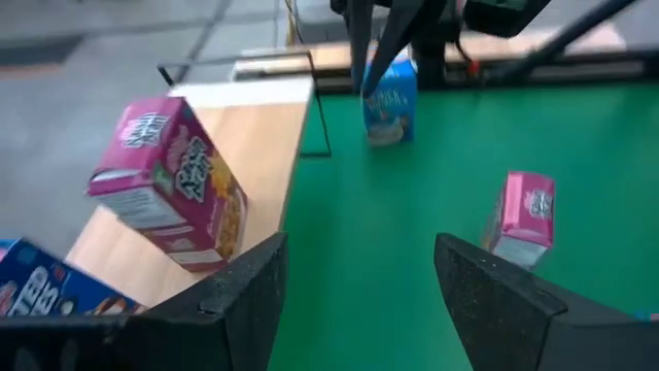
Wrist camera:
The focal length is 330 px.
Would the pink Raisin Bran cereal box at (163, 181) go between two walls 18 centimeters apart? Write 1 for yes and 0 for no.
1
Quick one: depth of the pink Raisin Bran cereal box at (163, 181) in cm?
About 18.9 centimeters.
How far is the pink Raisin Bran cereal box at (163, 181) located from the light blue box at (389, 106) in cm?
About 34.7 centimeters.
